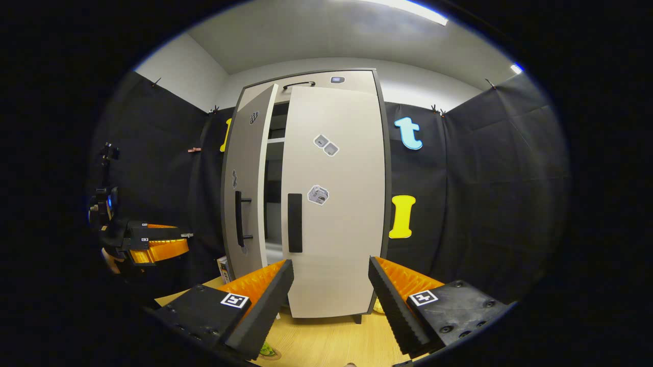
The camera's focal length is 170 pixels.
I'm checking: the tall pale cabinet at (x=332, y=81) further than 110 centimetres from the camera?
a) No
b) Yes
a) No
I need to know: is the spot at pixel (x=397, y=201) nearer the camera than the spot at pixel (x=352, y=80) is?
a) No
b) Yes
a) No
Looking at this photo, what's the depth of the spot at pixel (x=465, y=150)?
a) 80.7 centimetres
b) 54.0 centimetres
a) 80.7 centimetres
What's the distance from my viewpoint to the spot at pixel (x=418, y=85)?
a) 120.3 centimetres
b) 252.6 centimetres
a) 120.3 centimetres
